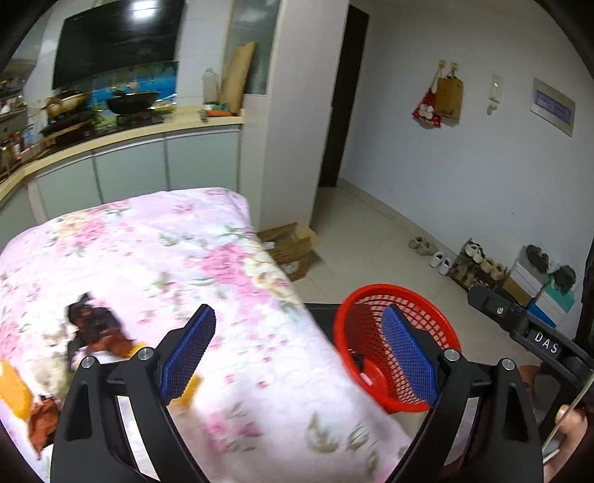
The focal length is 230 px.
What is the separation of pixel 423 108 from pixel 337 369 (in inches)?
74.60

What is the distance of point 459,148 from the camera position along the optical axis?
128.9cm

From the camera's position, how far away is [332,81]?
0.816 m

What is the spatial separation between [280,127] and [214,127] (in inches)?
13.48

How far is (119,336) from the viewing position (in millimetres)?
158

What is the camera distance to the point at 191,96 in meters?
1.154

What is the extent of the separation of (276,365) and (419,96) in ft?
6.785

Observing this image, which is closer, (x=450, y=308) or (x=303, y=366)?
(x=303, y=366)

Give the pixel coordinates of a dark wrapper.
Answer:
(95, 327)

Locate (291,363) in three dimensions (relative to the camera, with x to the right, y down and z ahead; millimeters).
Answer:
(-4, 115, 206)

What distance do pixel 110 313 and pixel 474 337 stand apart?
5.332ft

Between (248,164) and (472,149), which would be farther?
(472,149)

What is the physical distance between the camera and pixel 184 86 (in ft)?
3.568

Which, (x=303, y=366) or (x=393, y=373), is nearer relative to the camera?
(x=303, y=366)

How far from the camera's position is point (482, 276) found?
1200mm

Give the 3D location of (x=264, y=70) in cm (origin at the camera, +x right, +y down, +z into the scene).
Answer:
(-13.3, -73.3, 73.6)

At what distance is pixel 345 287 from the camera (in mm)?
1256

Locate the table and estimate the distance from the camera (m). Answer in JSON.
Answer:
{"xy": [178, 253], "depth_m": 0.304}

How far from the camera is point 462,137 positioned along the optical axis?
1238 mm
